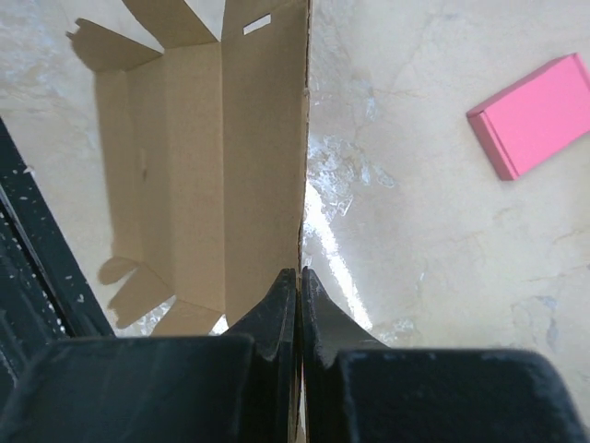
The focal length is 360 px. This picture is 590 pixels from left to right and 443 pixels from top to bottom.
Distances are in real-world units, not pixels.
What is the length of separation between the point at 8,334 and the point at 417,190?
0.45 m

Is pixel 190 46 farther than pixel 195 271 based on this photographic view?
No

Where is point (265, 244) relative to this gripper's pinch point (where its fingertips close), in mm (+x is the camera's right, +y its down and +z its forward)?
(-19, -9, 48)

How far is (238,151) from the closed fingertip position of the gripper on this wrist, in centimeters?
9.2

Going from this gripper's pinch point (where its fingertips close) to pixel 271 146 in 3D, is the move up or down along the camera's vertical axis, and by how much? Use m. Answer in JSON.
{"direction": "up", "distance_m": 0.058}

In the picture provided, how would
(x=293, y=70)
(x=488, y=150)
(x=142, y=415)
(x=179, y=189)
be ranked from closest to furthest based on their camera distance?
(x=142, y=415), (x=293, y=70), (x=179, y=189), (x=488, y=150)

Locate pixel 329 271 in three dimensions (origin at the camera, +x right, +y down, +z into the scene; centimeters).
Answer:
(2.9, 4.8, 39.3)

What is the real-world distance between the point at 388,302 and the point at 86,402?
0.40 m

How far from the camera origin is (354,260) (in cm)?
39.5

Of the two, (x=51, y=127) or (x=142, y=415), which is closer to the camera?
(x=142, y=415)

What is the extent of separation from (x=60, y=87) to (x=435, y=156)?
1.287ft

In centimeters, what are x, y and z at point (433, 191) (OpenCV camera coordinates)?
(14.5, -3.9, 39.9)

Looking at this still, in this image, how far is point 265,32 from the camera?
0.557 ft

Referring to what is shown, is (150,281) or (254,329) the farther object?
(150,281)

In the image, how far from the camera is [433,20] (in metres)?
0.39

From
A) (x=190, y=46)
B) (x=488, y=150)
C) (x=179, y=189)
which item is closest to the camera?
(x=190, y=46)

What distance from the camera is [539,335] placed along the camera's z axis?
0.42 m

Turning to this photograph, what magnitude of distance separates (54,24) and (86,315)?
29.0cm

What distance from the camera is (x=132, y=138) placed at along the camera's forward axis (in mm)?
299

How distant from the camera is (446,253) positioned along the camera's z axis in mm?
405

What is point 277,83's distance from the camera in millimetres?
166

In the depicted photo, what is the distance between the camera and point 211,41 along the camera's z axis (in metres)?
0.21

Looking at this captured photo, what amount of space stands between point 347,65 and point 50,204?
0.34m

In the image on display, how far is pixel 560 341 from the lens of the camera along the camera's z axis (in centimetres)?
42.6

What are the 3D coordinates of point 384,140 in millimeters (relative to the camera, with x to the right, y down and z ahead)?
(89, -93, 390)

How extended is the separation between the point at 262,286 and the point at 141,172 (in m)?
0.16

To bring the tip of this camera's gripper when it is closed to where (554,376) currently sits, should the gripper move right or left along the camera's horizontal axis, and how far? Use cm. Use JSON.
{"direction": "right", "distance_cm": 2.4}
